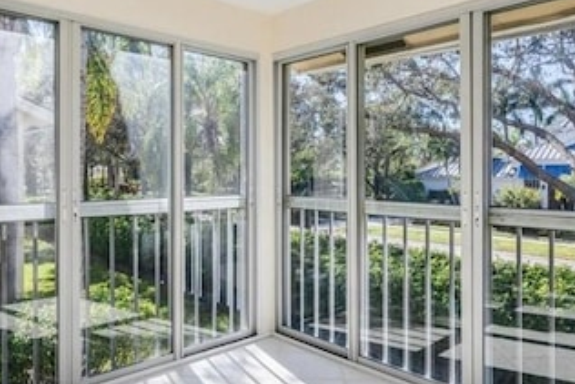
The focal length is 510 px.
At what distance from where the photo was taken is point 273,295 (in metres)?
3.82

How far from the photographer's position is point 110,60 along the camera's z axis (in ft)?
9.77

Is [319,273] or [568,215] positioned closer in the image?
[568,215]

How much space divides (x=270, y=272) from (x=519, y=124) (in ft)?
6.69

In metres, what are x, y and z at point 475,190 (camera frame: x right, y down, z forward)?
(0.97, -0.01, 2.62)

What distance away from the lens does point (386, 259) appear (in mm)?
3211

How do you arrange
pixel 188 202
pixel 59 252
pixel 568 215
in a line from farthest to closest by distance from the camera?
pixel 188 202, pixel 59 252, pixel 568 215

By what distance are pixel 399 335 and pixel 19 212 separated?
7.47 feet

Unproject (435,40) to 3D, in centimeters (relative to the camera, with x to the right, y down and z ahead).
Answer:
(83, -85, 282)

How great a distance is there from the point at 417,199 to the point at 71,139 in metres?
1.98

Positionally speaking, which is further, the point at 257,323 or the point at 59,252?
the point at 257,323

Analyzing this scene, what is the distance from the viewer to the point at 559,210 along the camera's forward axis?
7.82 feet

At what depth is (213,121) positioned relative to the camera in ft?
11.5

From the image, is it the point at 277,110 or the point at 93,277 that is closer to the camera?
the point at 93,277

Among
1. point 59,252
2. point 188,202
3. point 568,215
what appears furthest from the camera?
point 188,202

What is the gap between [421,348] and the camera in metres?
3.01

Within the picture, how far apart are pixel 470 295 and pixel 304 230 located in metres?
1.34

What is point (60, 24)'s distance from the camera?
2.75 metres

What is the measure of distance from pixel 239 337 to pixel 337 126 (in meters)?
1.67

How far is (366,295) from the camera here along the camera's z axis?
3.28 meters

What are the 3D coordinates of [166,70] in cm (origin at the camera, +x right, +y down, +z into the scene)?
(-77, -78, 322)

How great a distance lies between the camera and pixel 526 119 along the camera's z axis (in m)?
2.48

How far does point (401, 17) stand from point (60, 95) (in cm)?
195
